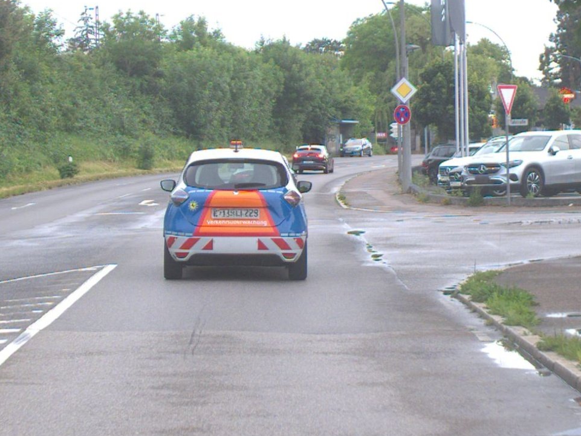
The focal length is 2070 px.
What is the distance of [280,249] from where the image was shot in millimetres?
23296

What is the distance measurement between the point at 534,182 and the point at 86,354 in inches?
1399

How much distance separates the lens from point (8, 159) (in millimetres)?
73970

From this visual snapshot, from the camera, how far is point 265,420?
1171 cm

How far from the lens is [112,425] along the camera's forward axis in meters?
11.4

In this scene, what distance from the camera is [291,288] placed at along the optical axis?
22.8 meters

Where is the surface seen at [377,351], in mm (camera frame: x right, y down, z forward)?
(659, 1007, 15726)

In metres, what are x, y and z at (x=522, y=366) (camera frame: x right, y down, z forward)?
(1.64, 1.04, 14.66)

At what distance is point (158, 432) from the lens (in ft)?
36.5

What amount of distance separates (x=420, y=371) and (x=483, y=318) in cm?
453

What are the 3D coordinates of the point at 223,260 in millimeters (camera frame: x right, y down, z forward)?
(-756, 477, 23564)

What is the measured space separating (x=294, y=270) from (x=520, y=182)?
25.2 m

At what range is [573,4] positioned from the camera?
26.3m

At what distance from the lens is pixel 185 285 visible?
22837mm

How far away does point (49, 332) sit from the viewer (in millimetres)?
17020
